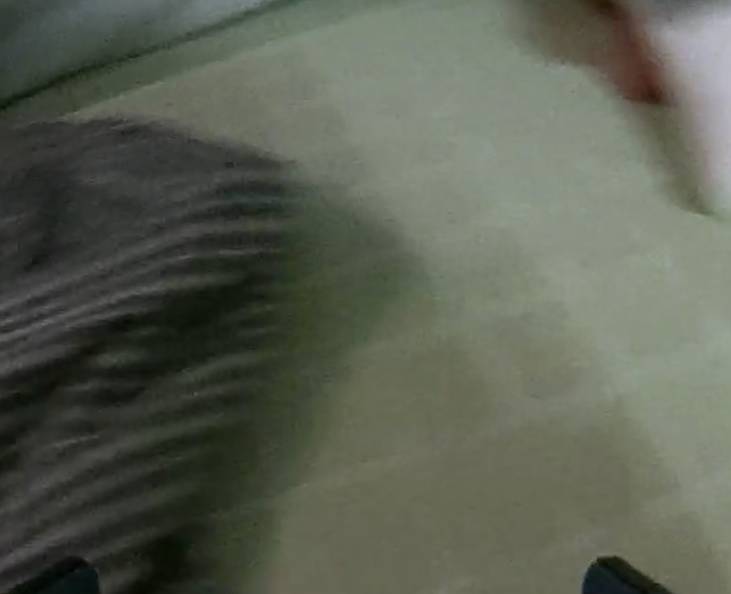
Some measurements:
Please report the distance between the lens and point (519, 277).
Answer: Approx. 0.273 metres
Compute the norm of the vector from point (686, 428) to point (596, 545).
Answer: Approx. 0.048 metres
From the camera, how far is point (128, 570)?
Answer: Approx. 0.198 metres
